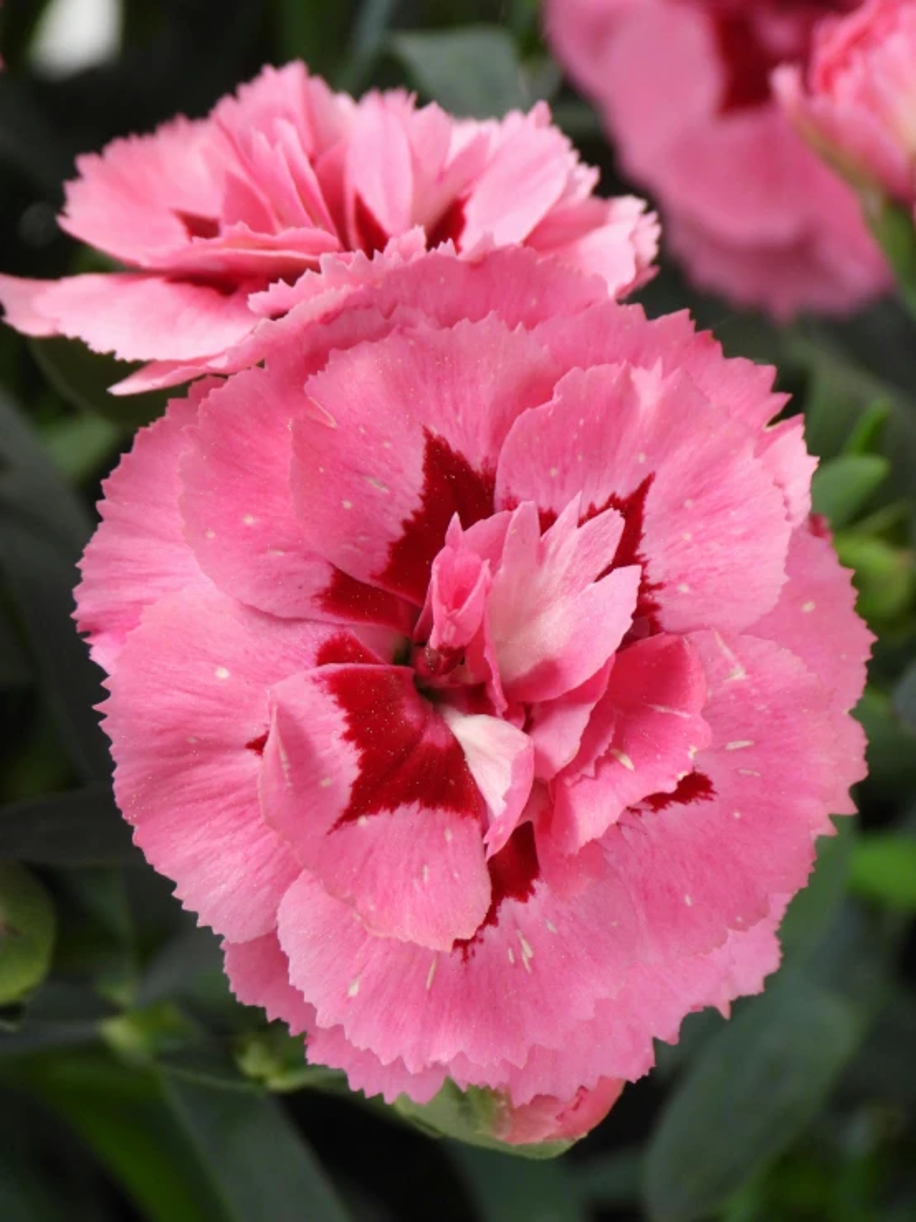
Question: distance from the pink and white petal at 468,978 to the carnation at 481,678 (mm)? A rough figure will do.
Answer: 18 mm.

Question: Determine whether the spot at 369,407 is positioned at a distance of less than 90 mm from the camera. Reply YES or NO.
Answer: NO.

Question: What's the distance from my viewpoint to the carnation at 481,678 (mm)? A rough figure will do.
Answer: 121 mm.

